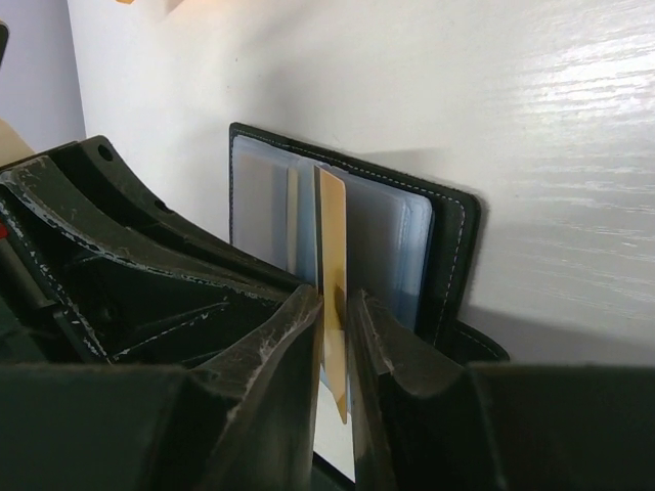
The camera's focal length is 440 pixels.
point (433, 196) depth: 137 mm.
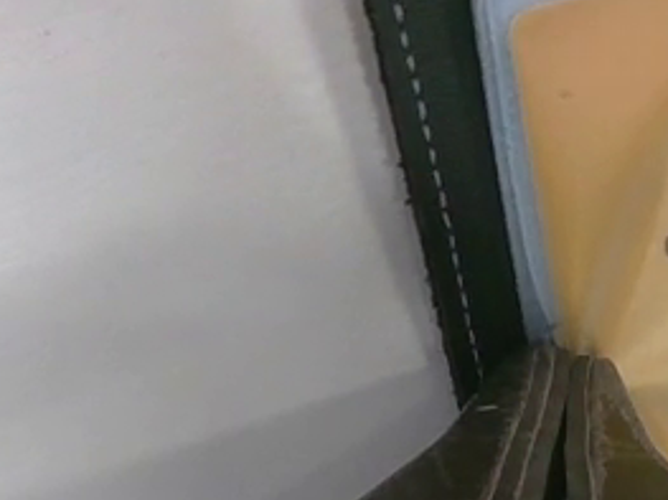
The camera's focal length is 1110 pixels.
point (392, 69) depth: 130 mm.
